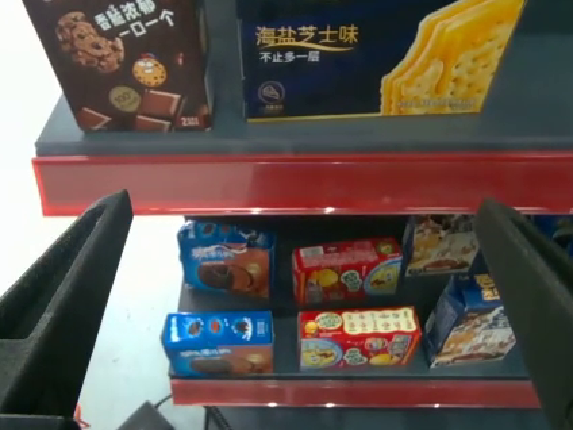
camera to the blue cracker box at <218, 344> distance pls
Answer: About 52.5 cm
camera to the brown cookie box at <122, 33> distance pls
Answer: About 23.2 cm
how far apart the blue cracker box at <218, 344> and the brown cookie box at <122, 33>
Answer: About 37.6 cm
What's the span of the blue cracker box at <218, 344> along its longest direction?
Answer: About 13.1 cm
